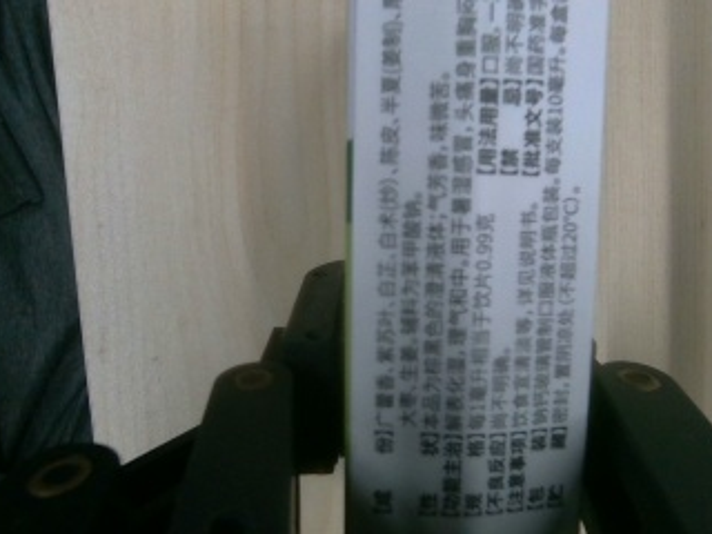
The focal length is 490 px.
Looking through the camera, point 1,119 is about 22 cm away.
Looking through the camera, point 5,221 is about 23 cm away.
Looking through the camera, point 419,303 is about 7 cm away.
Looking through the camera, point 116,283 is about 14 cm away.
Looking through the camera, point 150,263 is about 14 cm away.
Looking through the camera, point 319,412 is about 8 cm away.
